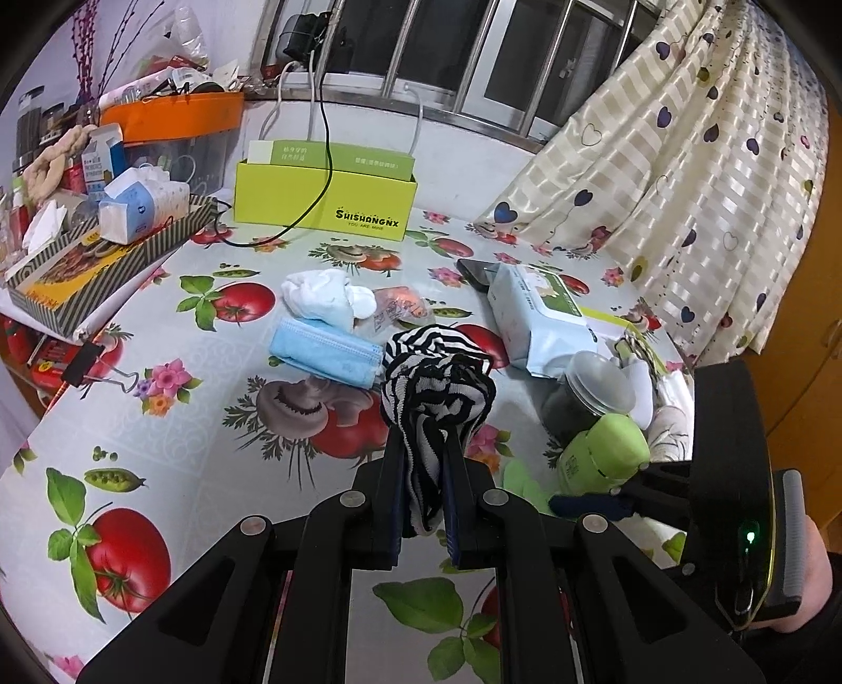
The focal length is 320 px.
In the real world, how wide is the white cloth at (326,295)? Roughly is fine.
To fit around the white cloth at (326,295), the fingers should spread 4 cm.
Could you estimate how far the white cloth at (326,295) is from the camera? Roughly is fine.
Measured from the camera, the white cloth at (326,295) is 24 cm away.
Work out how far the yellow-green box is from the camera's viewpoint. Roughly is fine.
Along the camera's viewing axis, the yellow-green box is 42 cm out.
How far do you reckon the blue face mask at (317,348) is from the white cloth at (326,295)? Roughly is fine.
The distance from the blue face mask at (317,348) to the white cloth at (326,295) is 4 cm.
